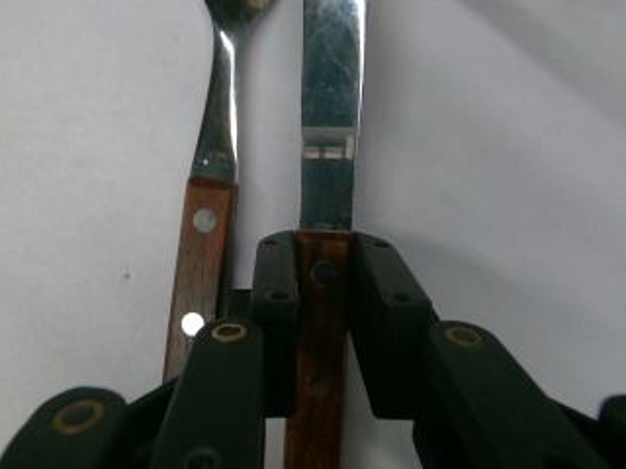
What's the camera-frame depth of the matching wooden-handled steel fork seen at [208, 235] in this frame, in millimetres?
Roughly 108 mm.
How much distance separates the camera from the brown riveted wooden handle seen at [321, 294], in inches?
Roughly 3.5 in.
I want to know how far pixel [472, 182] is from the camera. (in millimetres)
Roughly 113 mm.
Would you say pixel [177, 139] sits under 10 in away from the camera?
Yes.
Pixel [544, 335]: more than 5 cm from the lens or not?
Yes.
